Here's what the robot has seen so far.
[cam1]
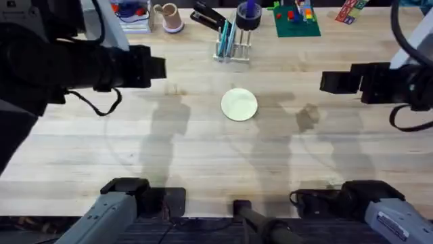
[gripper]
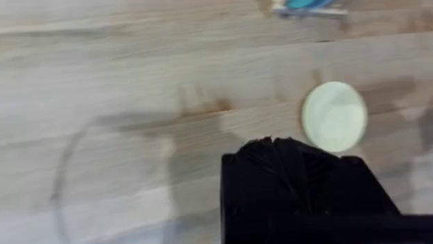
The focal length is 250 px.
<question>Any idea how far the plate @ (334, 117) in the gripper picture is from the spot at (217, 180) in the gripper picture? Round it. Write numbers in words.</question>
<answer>twenty-two centimetres</answer>
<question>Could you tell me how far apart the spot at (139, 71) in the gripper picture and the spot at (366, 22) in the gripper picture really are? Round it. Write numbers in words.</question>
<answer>thirty-nine centimetres</answer>
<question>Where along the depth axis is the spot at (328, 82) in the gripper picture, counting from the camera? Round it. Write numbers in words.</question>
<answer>forty-two centimetres</answer>
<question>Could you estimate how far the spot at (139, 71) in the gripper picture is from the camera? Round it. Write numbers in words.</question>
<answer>thirty-six centimetres</answer>
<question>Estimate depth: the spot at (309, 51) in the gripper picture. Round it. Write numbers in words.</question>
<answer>forty-two centimetres</answer>
